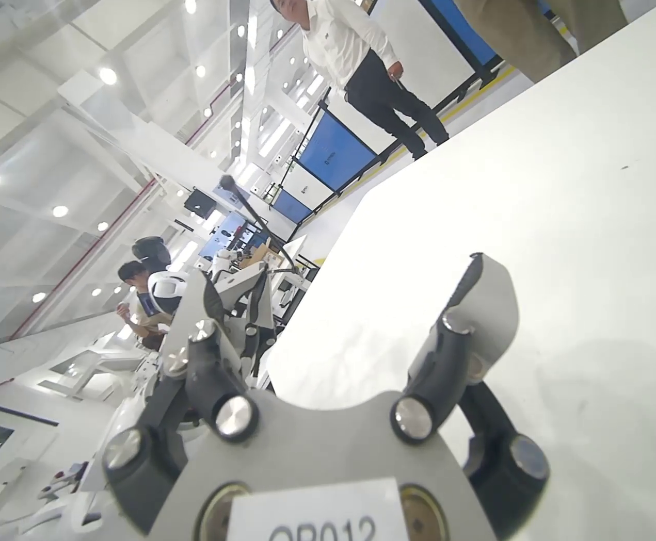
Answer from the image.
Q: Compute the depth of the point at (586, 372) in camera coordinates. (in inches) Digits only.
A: 5.3
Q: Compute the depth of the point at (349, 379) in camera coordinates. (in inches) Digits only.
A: 12.0
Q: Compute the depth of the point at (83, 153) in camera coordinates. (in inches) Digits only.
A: 135.5
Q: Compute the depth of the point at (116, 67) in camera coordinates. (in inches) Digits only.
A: 112.8
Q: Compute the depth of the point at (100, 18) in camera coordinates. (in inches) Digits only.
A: 95.4
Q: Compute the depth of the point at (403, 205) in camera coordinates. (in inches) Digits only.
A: 17.7
